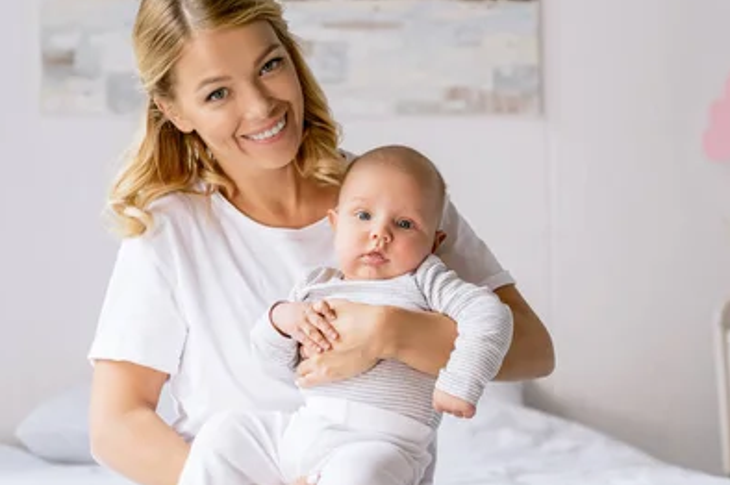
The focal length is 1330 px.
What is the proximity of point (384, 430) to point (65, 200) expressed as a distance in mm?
2068

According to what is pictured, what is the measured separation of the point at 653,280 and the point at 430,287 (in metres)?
1.95

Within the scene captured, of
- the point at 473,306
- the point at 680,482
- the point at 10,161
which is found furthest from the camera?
the point at 10,161

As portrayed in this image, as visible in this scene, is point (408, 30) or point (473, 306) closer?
point (473, 306)

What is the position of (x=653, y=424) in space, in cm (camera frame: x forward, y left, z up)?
(330, -72, -45)

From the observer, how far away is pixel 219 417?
4.59 ft

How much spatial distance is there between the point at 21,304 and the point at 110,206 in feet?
5.78

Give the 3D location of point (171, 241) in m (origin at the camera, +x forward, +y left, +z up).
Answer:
(1.59, 0.23, 0.00)

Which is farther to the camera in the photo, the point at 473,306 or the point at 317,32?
the point at 317,32

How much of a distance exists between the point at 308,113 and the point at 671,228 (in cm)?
179

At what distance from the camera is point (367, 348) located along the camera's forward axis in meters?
1.36

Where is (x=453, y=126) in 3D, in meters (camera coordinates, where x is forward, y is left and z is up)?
(3.27, -0.22, 0.28)

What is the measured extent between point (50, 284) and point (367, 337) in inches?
80.6

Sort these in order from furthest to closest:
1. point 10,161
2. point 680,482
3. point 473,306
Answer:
point 10,161 > point 680,482 > point 473,306

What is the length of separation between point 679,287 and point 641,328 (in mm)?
135

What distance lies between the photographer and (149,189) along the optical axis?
1.62 metres

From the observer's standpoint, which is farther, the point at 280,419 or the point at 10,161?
the point at 10,161

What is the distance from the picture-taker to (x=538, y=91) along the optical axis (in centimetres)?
327

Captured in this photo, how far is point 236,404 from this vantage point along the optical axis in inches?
59.5

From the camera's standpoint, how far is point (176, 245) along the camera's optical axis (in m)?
1.59

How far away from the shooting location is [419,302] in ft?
4.74

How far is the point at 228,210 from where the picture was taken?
1627mm

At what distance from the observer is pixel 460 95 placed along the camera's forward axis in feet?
10.7
